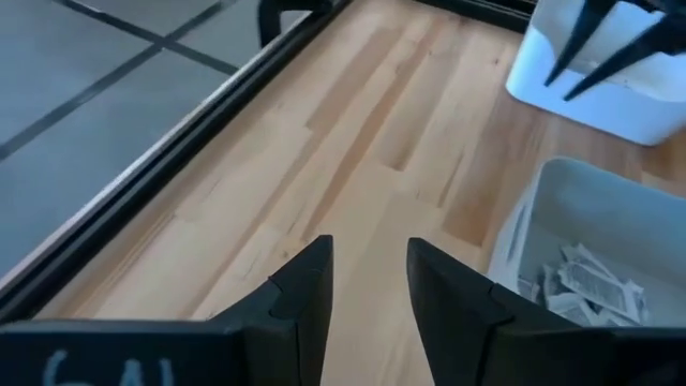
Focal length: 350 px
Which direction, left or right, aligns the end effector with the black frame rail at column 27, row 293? left
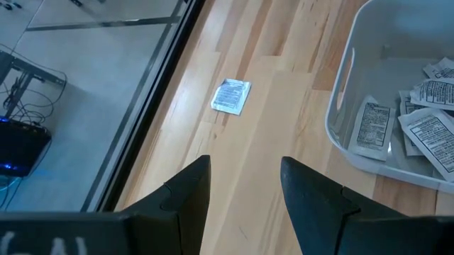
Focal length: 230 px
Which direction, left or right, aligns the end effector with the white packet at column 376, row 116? right
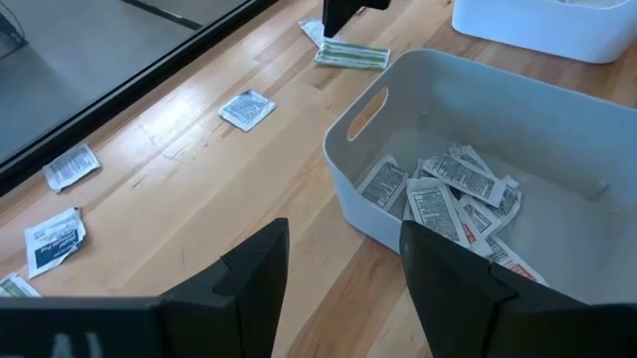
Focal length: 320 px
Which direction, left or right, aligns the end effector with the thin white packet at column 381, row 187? right
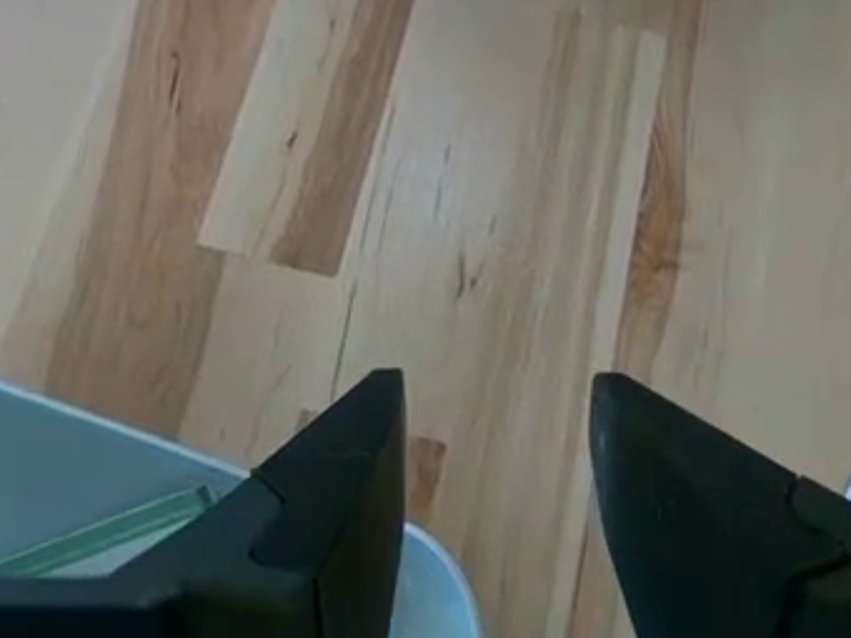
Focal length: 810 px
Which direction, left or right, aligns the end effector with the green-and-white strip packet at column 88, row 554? left
